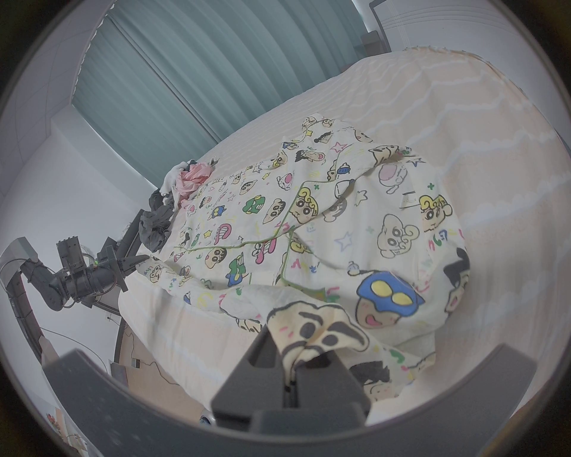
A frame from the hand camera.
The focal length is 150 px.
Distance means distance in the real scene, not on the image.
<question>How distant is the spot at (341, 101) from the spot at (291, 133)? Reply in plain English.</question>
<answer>It's about 198mm.</answer>
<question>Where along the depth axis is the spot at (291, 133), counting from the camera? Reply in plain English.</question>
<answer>424mm from the camera.</answer>
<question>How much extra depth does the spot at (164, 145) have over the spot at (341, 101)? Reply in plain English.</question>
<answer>That's about 1085mm.</answer>
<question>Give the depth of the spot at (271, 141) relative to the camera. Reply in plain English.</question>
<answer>It's about 477mm away.</answer>
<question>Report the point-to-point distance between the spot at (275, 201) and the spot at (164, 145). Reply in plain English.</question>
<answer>About 2156mm.</answer>
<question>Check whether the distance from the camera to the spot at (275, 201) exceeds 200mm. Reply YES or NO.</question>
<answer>YES</answer>
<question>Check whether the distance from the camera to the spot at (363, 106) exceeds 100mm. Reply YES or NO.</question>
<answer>YES</answer>
